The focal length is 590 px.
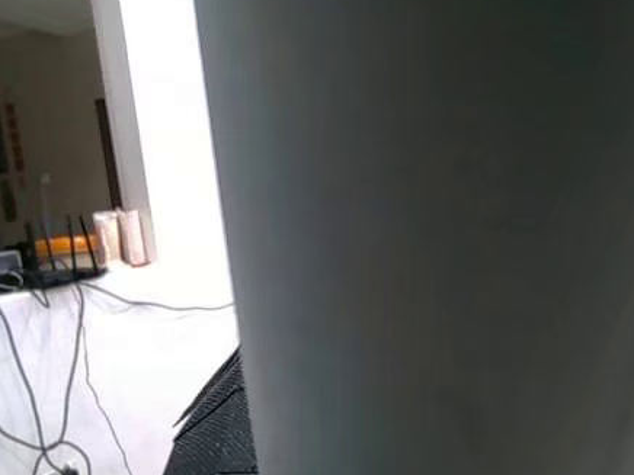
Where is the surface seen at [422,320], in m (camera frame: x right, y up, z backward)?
(0.009, -0.007, -0.050)

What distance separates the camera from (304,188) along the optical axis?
52mm

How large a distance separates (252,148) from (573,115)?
0.028 meters

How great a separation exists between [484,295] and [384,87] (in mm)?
19

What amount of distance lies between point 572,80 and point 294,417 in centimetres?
4.2

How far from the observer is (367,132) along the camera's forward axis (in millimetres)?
49

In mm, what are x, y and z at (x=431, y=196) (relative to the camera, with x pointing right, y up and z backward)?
(9, 3, -47)

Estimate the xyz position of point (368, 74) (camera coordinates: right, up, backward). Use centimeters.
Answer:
(0.4, 1.3, -4.7)

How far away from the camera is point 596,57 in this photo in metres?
0.042

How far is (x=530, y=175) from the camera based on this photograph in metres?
0.045

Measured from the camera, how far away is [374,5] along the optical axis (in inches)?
1.79

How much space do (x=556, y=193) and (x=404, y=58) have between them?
0.016 metres

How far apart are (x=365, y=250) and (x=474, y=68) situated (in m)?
0.017

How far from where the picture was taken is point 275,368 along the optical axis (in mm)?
61

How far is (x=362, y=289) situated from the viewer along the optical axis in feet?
0.168

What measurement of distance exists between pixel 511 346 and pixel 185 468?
4.6 centimetres

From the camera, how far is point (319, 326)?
55 millimetres

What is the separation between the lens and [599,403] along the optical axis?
50 millimetres
